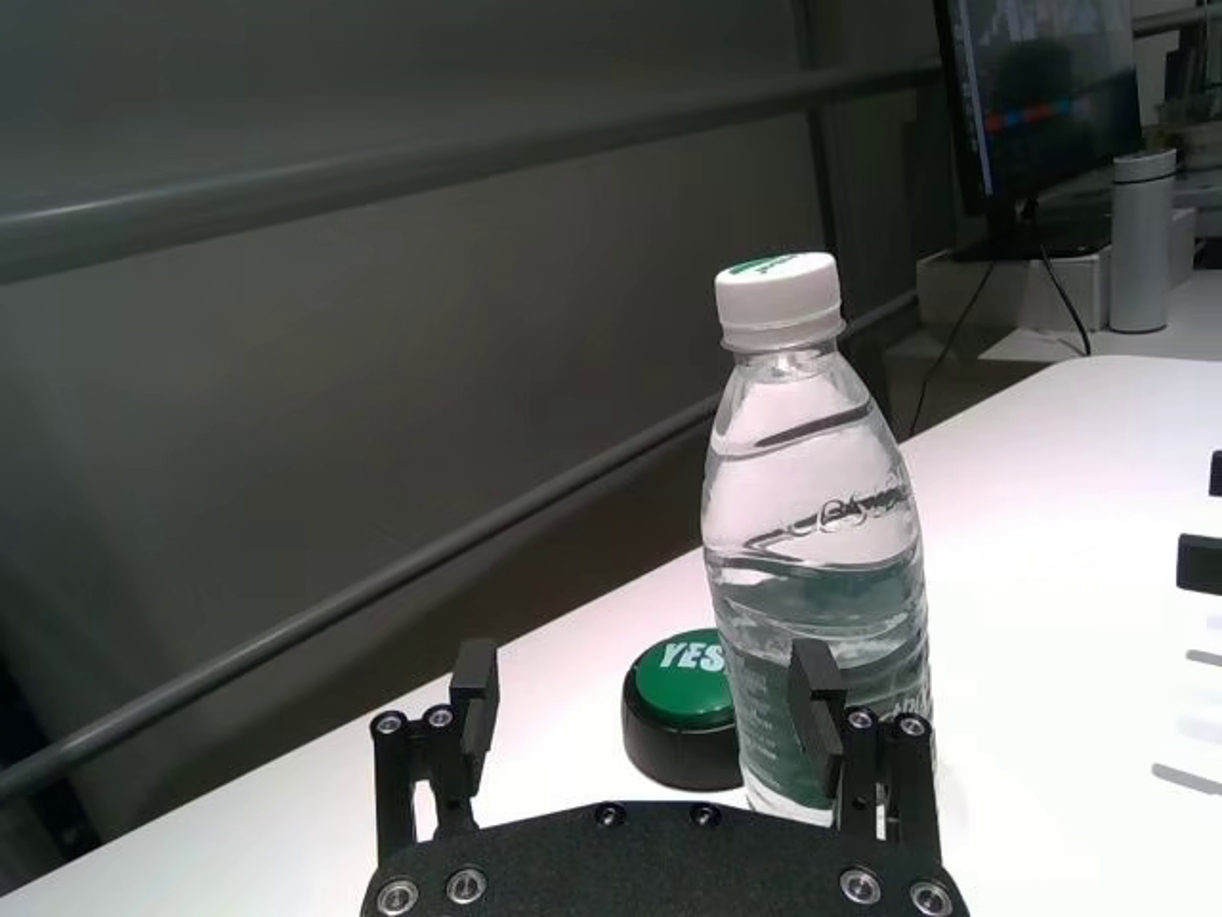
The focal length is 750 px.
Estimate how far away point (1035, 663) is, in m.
0.36
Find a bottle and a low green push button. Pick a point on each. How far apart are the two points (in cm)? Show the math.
Bottle: at (808, 516), depth ≈ 20.0 cm
Low green push button: at (680, 740), depth ≈ 32.9 cm
Gap in the image plane ≈ 11.1 cm
Depth gap = 32.9 − 20.0 = 12.9 cm
Straight-line distance = √(gap in the image plane² + depth gap²) = √(11.1² + 12.9²) = 17.0 cm
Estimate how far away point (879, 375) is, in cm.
115.6
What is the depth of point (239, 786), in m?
0.41
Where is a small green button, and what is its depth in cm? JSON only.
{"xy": [680, 669], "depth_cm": 35.3}
